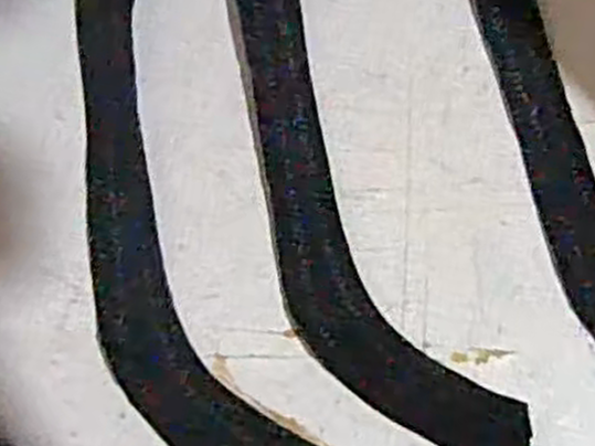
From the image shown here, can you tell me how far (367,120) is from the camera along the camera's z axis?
0.28m

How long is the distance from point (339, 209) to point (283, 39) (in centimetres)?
5.8

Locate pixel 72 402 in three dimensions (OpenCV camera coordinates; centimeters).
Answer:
(-6.5, 5.1, 26.4)

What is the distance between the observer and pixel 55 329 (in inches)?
10.50

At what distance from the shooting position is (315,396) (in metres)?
0.27

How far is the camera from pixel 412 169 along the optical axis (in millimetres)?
278

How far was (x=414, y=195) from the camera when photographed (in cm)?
27.6

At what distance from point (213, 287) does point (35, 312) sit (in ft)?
0.17

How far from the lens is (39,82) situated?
279 millimetres

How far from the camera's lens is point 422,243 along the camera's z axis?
27.3 cm

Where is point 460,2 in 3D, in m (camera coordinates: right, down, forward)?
(0.054, -0.073, 0.286)

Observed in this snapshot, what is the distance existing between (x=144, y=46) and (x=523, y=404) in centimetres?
15.9

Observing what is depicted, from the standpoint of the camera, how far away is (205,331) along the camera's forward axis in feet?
0.88

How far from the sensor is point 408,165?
27.8cm

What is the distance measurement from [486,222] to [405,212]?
2.6 cm

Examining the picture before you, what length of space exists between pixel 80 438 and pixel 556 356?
5.59 inches

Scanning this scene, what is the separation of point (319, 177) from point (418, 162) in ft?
0.10

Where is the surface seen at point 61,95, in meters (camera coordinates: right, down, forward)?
(-0.074, -0.040, 0.279)
